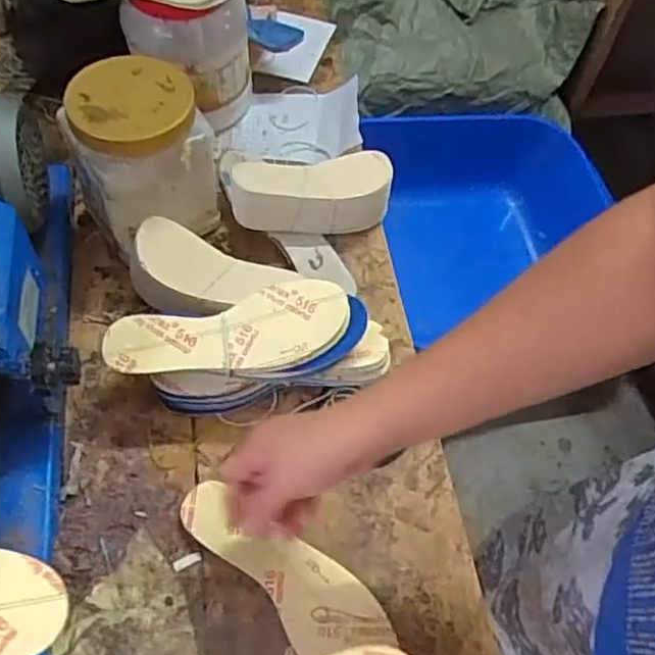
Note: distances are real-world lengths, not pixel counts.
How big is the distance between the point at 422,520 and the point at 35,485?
0.337 meters

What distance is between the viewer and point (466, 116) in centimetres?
148.2

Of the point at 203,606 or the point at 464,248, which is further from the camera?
the point at 464,248

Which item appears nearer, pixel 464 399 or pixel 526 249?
pixel 464 399

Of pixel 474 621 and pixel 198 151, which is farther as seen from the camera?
pixel 198 151

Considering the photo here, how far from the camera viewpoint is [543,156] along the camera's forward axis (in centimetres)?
159.4

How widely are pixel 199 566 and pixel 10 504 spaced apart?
16.5 centimetres

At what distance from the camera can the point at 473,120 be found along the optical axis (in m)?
1.497

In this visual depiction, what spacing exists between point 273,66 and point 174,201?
12.04 inches

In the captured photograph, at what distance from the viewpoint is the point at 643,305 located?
38.6 centimetres

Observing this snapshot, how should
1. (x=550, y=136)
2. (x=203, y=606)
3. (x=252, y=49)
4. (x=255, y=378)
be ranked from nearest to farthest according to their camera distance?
(x=203, y=606) < (x=255, y=378) < (x=252, y=49) < (x=550, y=136)

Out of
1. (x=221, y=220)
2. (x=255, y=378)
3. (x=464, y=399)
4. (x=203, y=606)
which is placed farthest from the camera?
(x=221, y=220)

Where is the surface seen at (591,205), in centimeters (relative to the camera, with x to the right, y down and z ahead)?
(64.2, -29.8, 167.2)

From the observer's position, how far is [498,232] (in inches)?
63.60

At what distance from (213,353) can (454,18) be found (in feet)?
3.891

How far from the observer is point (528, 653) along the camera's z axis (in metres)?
0.708

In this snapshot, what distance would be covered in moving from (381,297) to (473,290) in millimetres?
905

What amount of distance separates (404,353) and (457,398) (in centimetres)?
26.4

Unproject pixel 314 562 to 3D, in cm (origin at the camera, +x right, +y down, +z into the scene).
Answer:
(-1.1, 20.0, 57.6)

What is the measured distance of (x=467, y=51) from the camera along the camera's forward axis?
1.473 m

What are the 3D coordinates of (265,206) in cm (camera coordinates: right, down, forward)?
(-6.5, -12.6, 70.1)

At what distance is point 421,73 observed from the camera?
1.399 meters

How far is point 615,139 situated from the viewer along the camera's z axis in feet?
5.630
